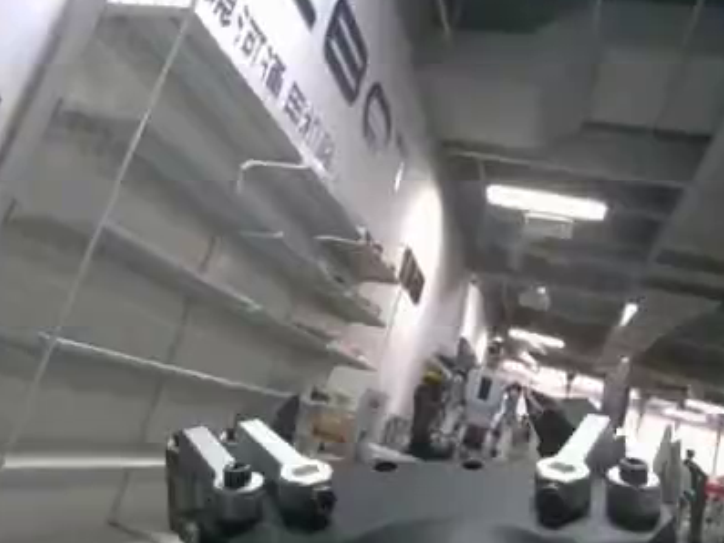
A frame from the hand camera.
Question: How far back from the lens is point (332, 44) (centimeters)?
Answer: About 369.4 centimeters from the camera.

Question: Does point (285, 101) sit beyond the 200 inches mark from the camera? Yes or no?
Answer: No.

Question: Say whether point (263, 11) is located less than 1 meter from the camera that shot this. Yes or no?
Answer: No.

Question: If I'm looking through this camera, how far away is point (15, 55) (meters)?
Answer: Depth: 1.608 meters.

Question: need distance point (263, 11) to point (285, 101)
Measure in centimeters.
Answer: About 54.2 centimeters apart.

